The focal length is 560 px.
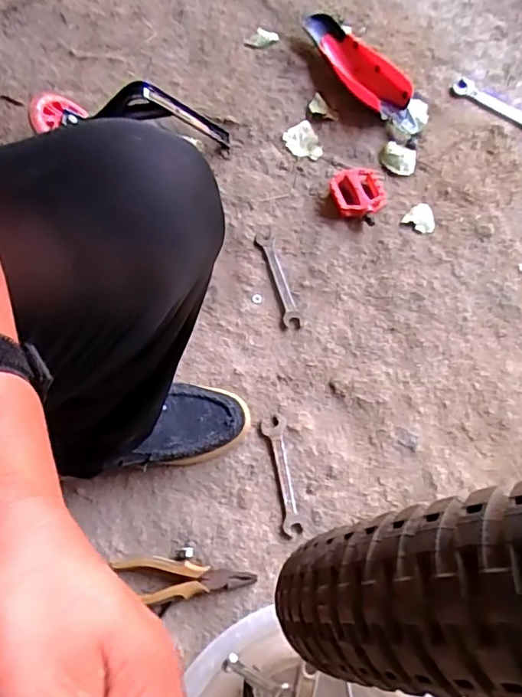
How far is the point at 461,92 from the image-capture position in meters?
0.882

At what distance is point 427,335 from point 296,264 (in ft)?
0.697

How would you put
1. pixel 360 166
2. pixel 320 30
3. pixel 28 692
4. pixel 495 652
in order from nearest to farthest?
pixel 495 652
pixel 28 692
pixel 360 166
pixel 320 30

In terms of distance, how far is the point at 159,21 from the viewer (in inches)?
40.41

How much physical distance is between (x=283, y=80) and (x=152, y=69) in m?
0.231

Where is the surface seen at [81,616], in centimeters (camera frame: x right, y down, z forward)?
(-5.7, 8.6, 17.8)

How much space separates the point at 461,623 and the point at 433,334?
2.161ft

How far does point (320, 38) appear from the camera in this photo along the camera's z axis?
95.0cm

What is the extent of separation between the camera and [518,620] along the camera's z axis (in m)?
0.130

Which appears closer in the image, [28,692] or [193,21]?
[28,692]

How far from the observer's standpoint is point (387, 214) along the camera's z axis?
82.7cm

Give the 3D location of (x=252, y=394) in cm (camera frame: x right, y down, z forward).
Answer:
(-1.2, 6.1, 74.7)

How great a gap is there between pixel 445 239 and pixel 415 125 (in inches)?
7.64

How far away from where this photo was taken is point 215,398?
710 mm

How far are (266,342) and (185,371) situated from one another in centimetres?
11.9

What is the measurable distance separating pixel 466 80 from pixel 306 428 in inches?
24.06

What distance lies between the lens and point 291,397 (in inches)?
29.47

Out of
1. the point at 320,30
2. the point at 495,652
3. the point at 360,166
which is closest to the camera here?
the point at 495,652

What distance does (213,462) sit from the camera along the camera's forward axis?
715 millimetres

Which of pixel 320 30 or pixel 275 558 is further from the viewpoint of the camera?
pixel 320 30

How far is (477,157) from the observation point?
854mm

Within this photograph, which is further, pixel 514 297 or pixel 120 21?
pixel 120 21

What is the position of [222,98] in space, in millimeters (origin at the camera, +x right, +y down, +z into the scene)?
(-65, -421, 936)
